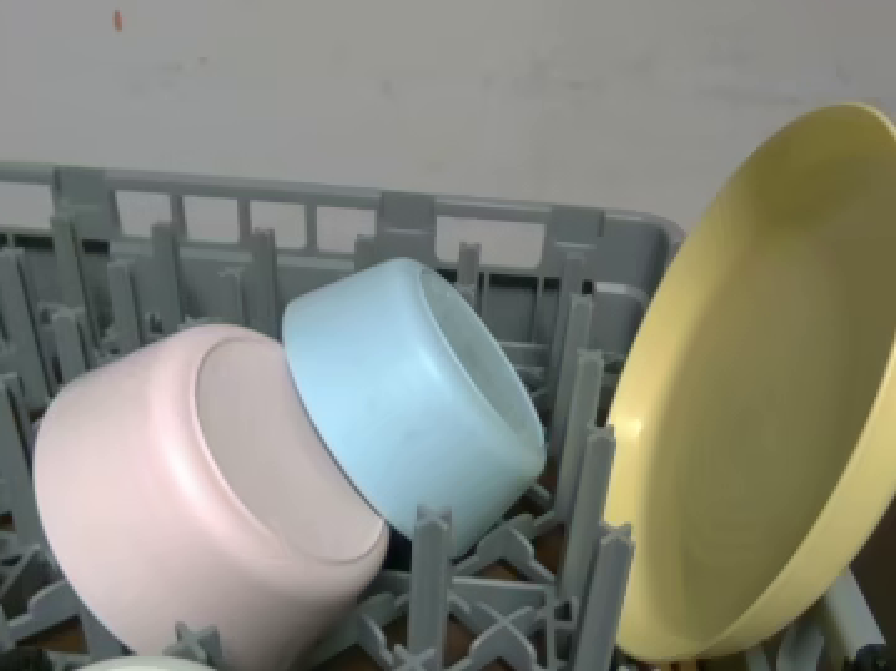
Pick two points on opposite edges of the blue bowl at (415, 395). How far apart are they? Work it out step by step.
True size ≈ 10.5 cm
Opposite edges: (335, 283), (499, 518)
Size in pixels = √((499 − 335)² + (518 − 283)²) = 287 px
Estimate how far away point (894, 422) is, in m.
0.180
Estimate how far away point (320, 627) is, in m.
0.254
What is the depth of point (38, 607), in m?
0.295
